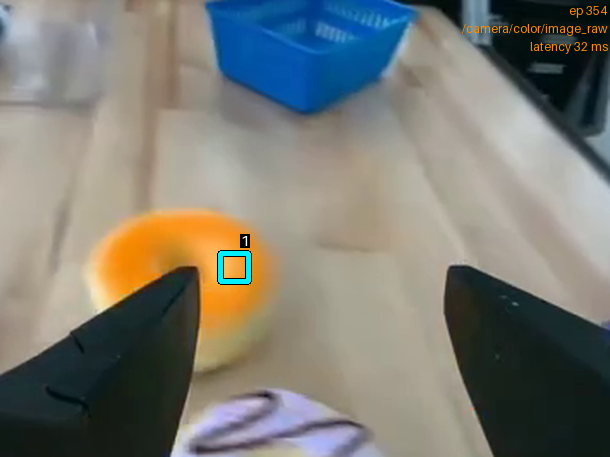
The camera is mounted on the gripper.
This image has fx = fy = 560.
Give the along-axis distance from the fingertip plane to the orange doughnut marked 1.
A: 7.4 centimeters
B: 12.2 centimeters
B
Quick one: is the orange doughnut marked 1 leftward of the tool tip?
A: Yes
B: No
A
